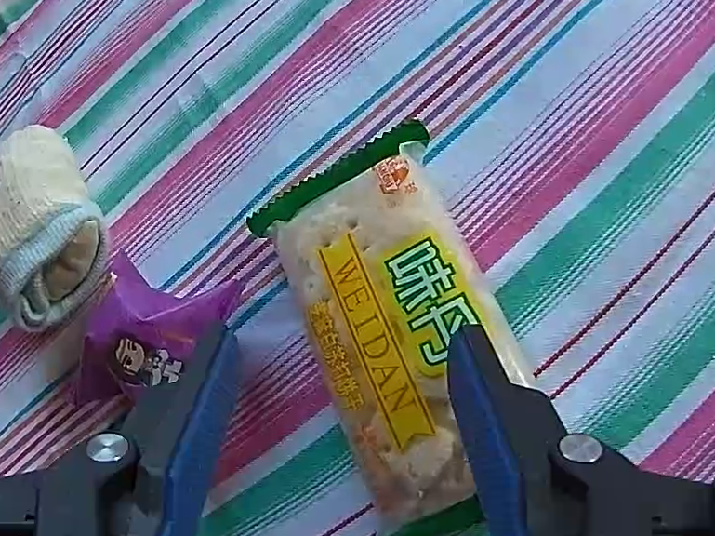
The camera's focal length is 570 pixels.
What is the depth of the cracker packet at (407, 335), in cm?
14.2
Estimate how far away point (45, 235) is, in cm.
17.6
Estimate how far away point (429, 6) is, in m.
0.196
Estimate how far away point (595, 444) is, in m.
0.074
